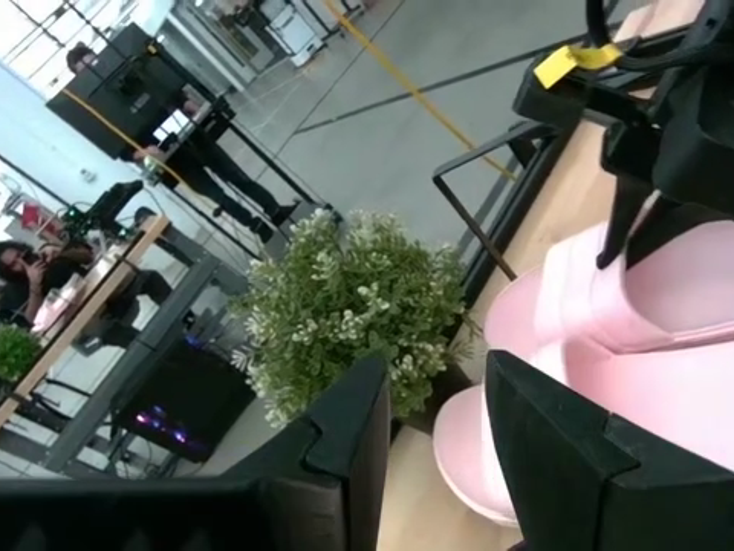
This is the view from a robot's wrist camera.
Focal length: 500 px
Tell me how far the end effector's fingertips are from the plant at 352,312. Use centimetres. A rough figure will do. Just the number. 23
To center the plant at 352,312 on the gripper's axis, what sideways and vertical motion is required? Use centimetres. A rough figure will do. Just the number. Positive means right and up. [-4, -8]
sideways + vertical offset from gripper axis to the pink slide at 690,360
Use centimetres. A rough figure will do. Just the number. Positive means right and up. [16, -8]
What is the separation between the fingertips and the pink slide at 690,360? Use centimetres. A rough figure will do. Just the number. 23
